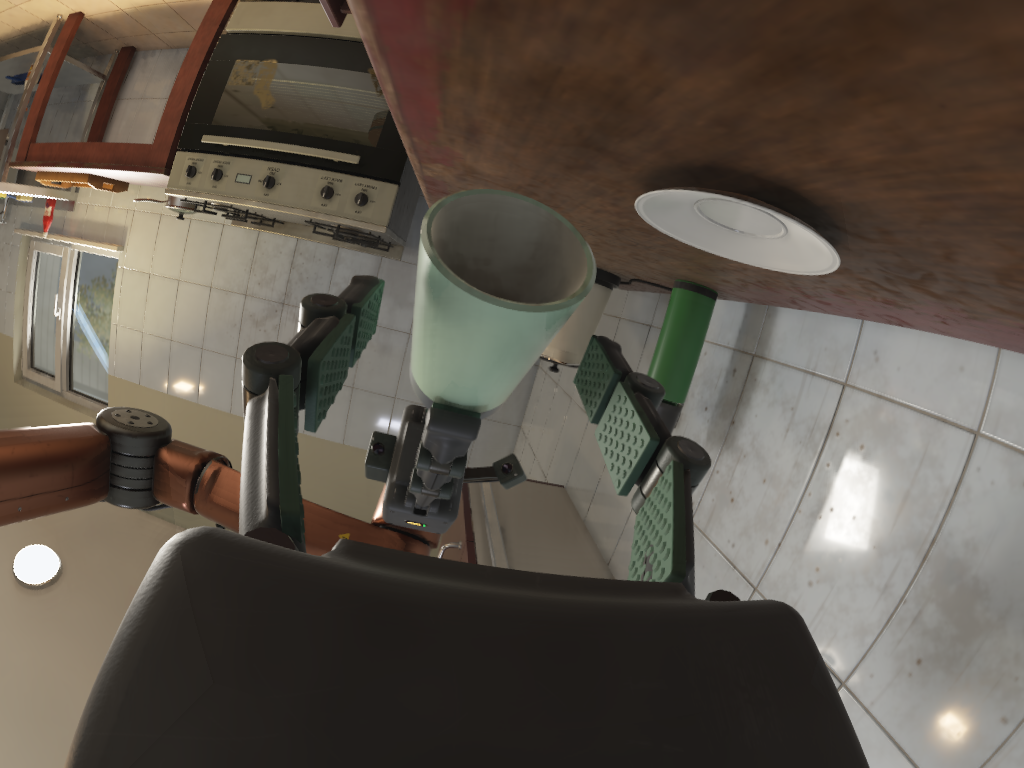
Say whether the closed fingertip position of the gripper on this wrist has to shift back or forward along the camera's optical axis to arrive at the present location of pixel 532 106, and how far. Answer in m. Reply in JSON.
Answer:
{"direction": "forward", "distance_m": 0.038}

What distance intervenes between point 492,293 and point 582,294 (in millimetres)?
77

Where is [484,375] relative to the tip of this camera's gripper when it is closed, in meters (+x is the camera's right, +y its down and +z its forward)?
(-0.001, 0.010, 0.014)

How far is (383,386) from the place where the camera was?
76.78 inches

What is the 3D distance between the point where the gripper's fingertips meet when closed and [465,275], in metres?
0.060

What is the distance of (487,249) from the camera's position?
7.95 inches

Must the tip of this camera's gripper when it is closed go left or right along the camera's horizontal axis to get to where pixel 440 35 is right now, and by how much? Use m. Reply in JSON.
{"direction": "left", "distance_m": 0.020}

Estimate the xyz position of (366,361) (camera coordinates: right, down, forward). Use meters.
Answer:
(-0.654, -0.101, 1.913)

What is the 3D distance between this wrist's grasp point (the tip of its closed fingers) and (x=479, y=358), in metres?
0.005

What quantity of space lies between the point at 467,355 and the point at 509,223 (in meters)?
0.066

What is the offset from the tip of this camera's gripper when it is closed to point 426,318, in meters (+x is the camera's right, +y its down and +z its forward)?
(-0.023, -0.012, 0.001)

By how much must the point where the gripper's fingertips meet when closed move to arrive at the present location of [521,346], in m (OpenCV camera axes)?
(0.015, -0.001, -0.003)

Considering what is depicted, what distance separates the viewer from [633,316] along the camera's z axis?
114.5 centimetres

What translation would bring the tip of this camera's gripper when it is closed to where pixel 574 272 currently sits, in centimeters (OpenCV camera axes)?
(3.7, -3.3, 1.0)

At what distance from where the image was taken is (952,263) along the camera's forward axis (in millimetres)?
160

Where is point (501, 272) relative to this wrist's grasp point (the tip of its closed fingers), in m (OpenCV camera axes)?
(0.006, -0.042, 0.043)

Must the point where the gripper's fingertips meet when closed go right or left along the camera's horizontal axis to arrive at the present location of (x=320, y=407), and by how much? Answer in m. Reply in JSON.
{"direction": "left", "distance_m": 0.042}

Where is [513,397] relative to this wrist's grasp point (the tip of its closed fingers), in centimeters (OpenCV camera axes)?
(1.8, 7.6, 187.7)

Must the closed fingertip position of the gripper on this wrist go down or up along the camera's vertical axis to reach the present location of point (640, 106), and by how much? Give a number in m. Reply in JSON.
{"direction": "up", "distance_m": 0.117}
